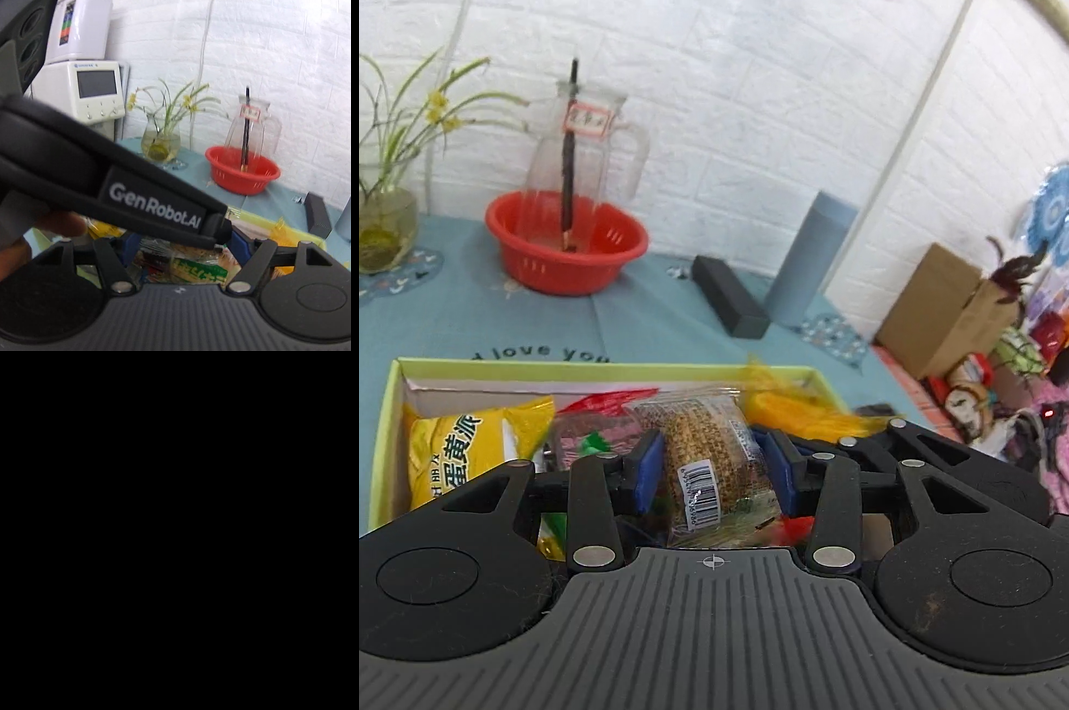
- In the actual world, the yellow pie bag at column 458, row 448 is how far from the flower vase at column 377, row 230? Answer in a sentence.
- The distance from the yellow pie bag at column 458, row 448 to the flower vase at column 377, row 230 is 317 mm.
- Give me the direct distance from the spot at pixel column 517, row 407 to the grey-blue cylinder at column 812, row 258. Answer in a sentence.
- distance from the spot at pixel column 517, row 407 to the grey-blue cylinder at column 812, row 258 is roughly 413 mm
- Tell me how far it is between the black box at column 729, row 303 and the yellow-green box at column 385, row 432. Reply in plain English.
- Straight-line distance, the black box at column 729, row 303 to the yellow-green box at column 385, row 432: 396 mm.
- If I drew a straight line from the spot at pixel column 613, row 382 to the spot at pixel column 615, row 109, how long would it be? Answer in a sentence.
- From the spot at pixel column 613, row 382 to the spot at pixel column 615, row 109 it is 302 mm.
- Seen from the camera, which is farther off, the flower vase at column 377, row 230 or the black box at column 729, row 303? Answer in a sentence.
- Of the flower vase at column 377, row 230 and the black box at column 729, row 303, the camera is farther from the black box.
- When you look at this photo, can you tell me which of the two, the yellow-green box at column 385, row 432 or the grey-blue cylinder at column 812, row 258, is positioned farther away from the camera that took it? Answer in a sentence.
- When the yellow-green box at column 385, row 432 and the grey-blue cylinder at column 812, row 258 are compared by camera distance, the farther is the grey-blue cylinder.
